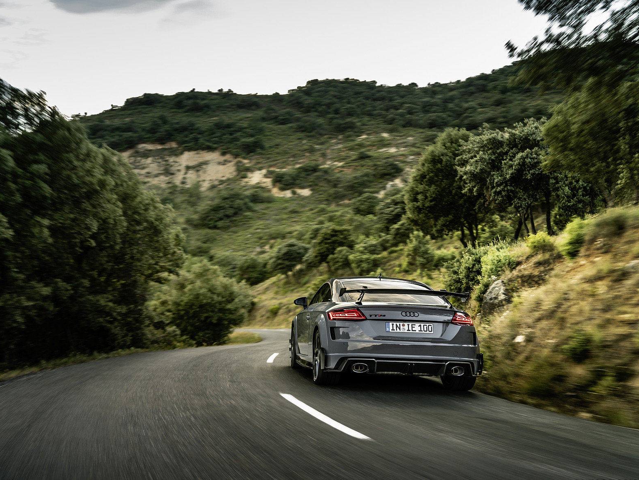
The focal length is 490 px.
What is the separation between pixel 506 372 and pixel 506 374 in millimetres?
33

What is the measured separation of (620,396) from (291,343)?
5883 mm

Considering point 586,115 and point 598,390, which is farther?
point 586,115

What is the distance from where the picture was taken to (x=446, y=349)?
6106 millimetres

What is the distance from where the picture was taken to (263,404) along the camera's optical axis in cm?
553

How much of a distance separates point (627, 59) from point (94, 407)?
1096 centimetres

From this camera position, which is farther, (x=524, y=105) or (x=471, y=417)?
(x=524, y=105)

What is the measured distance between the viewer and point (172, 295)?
103ft

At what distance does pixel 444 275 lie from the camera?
19.2 metres

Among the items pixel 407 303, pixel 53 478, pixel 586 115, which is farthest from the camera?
pixel 586 115

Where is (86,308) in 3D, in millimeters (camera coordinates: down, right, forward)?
(2506, -8574, 18052)

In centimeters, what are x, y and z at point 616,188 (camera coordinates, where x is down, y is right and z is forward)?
(-217, 1256, 2080)

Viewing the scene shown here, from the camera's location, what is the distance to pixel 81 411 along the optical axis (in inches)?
209

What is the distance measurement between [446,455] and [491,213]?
28.6 metres

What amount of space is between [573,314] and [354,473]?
5220mm

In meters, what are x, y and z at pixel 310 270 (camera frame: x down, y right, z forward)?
(3.90, -1.15, 62.78)

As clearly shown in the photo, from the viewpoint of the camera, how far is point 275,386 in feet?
22.6

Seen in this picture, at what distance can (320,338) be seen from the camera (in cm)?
661

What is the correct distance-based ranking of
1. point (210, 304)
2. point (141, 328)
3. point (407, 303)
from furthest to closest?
point (210, 304) → point (141, 328) → point (407, 303)

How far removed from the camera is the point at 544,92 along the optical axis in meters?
10.9

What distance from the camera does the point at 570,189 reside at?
2463 cm

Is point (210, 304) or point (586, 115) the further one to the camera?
point (210, 304)

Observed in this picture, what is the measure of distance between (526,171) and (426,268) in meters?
14.2
